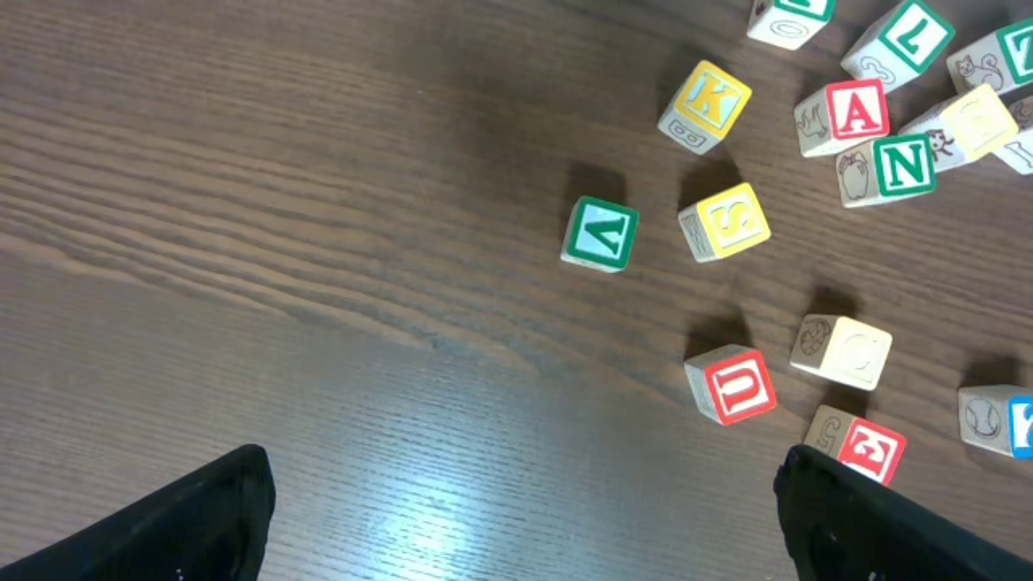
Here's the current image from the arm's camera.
**Trimming one side off the image so that the yellow block at (712, 99) stays in, which side goes, the left or right?**
left

**If a horizontal line sweeps up the photo from its bottom edge, which would it touch first, the green-edged wooden cube at (604, 223) or the yellow block at (712, 99)?**
the green-edged wooden cube

